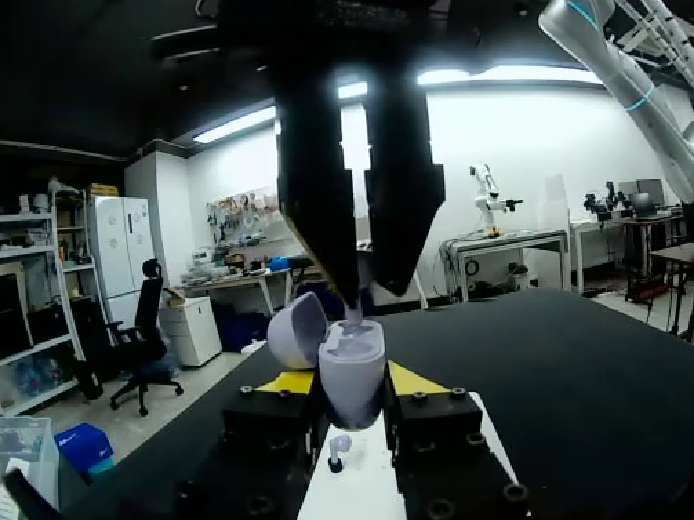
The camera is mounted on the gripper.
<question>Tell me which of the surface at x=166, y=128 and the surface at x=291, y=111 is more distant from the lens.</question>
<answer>The surface at x=166, y=128 is deeper.</answer>
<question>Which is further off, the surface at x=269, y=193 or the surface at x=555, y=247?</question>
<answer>I think the surface at x=269, y=193.</answer>
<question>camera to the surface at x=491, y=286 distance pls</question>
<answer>I'd say 2.66 m.</answer>
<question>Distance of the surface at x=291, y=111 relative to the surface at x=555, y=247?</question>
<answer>About 2.65 m, straight-line.</answer>
